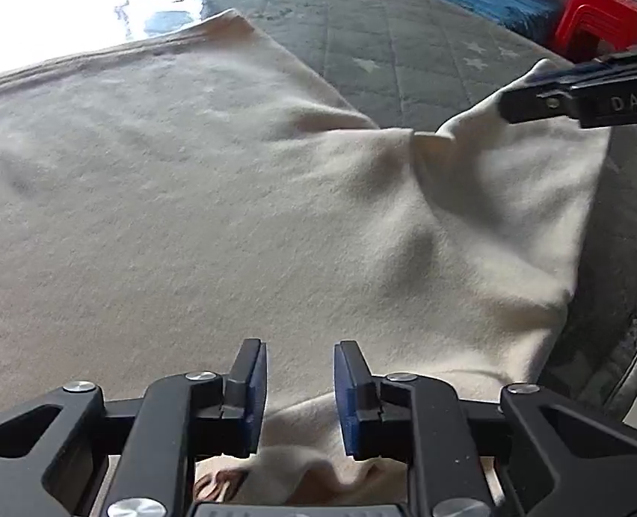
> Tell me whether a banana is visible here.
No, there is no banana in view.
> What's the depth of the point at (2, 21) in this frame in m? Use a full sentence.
From the lens, the point at (2, 21) is about 0.386 meters away.
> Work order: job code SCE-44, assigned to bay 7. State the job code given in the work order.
The job code is SCE-44.
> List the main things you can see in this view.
There is a cream piece of fabric on a grey quilted surface with stars, black gripper parts, a red plastic object and something blue in the background.
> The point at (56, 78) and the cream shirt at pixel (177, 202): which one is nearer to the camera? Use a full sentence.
Of the point at (56, 78) and the cream shirt at pixel (177, 202), the lower depth value goes to the cream shirt at pixel (177, 202).
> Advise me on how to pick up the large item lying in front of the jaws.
Pinch it gently by an edge or a raised fold and lift slowly, so the soft material doesn't slip or stretch.
